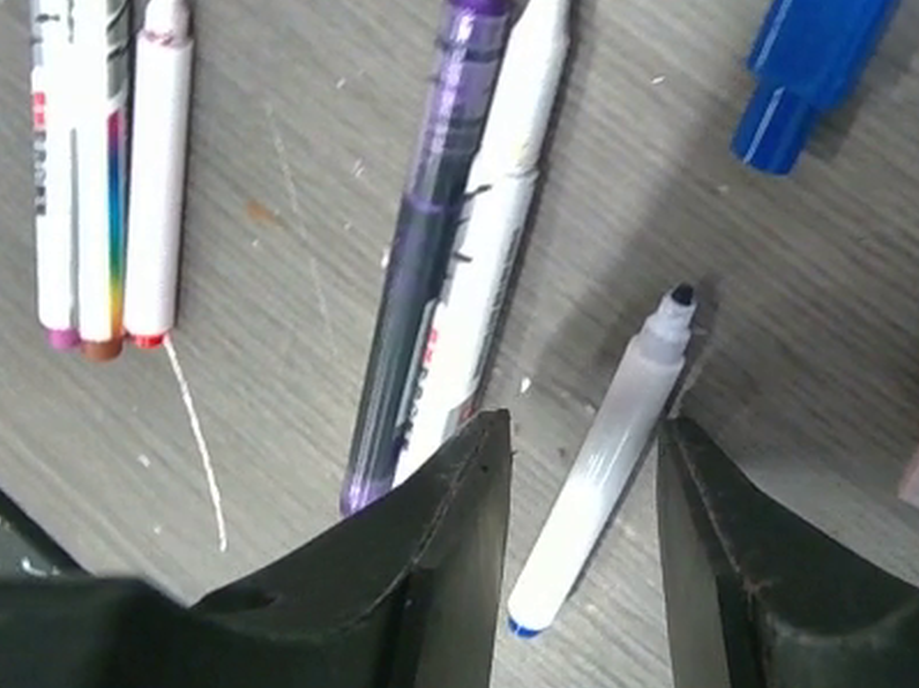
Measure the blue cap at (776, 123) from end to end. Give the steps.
True size ≈ 1.0 cm
Endpoints: (755, 168), (792, 93)
Apparent size = sqrt((792 - 755)^2 + (168 - 93)^2) = 84 px
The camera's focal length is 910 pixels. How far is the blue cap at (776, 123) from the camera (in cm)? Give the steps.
Depth = focal length * true size / apparent size = 910 * 1.0 / 84 = 10.8 cm
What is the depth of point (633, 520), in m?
0.16
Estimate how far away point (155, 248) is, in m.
0.18
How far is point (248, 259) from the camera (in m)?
0.18
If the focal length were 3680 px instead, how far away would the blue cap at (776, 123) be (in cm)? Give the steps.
Depth = focal length * true size / apparent size = 3680 * 1.0 / 84 = 43.8 cm
